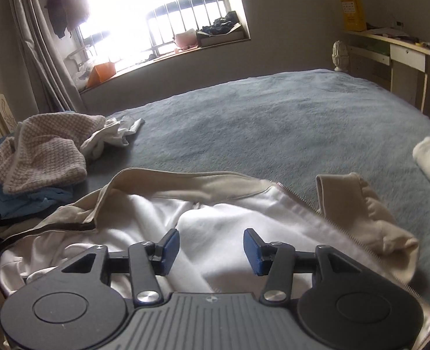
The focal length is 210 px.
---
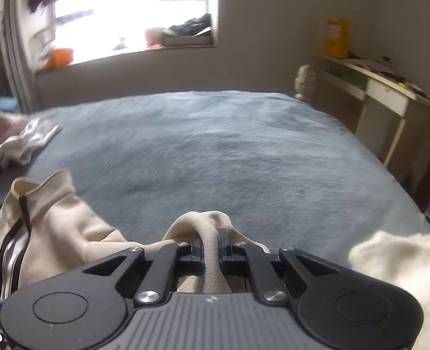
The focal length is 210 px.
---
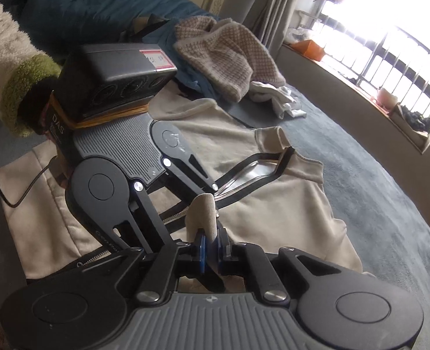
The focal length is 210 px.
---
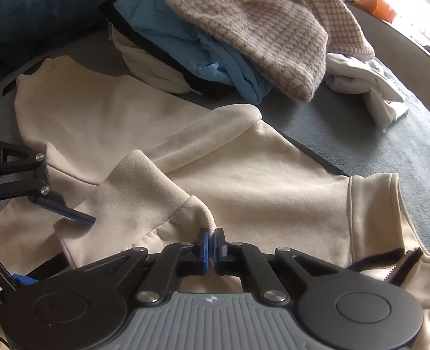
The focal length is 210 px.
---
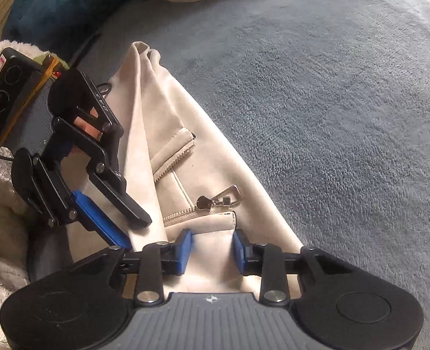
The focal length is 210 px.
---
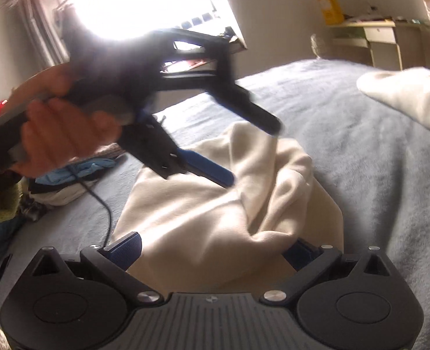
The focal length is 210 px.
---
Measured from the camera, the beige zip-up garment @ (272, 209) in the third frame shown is 35.0 cm away.
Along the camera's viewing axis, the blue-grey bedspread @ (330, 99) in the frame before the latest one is 17.3 cm out.
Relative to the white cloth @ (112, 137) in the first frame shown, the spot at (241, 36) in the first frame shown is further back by 84.9 cm.
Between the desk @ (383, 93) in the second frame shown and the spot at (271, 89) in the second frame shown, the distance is 75.8 cm.
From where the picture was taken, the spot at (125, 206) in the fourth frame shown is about 16.4 cm away.
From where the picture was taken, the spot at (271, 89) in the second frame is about 136.8 cm away.
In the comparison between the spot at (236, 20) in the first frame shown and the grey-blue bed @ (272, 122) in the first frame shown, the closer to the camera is the grey-blue bed @ (272, 122) in the first frame shown.
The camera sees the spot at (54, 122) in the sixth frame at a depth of 12.7 cm.
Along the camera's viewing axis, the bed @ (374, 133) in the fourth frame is 26.8 cm out.
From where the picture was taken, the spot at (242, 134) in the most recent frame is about 28.6 cm away.
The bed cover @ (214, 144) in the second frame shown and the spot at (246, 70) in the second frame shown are 108.1 cm apart.
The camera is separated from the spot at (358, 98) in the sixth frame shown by 40.0 cm.
